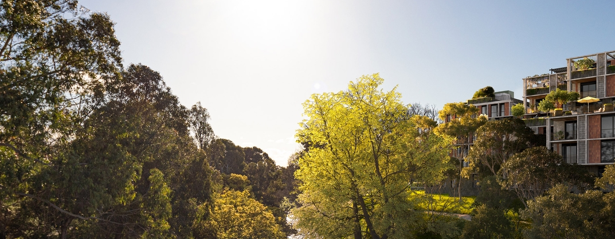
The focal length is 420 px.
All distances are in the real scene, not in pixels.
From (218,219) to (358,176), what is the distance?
13191mm

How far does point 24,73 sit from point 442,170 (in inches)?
920

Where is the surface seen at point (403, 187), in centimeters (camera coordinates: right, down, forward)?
(635, 442, 2618)

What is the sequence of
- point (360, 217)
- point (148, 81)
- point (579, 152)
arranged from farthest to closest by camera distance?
point (579, 152) → point (148, 81) → point (360, 217)

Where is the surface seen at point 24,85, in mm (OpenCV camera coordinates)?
(-11321, -1311, 19277)

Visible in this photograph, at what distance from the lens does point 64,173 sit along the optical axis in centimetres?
2036

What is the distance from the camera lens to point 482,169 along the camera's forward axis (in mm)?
52129

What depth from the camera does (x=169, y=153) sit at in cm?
3001

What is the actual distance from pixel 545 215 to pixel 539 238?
130 cm

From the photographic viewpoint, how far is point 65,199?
23.7 meters

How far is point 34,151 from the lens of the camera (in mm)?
20291

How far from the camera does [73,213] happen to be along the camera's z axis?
79.3 ft

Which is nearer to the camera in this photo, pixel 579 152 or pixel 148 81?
pixel 148 81

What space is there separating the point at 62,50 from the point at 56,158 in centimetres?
592

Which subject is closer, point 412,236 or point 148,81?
point 412,236

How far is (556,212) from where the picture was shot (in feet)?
59.2

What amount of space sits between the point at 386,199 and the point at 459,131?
3487cm

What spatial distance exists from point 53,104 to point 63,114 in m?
2.95

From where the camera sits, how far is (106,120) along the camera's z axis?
2499cm

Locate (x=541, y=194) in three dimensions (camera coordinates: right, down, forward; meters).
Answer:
(21.22, 6.73, 34.61)

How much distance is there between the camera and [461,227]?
33994 mm

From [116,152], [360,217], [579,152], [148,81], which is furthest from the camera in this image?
[579,152]

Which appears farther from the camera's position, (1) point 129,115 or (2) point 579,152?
(2) point 579,152
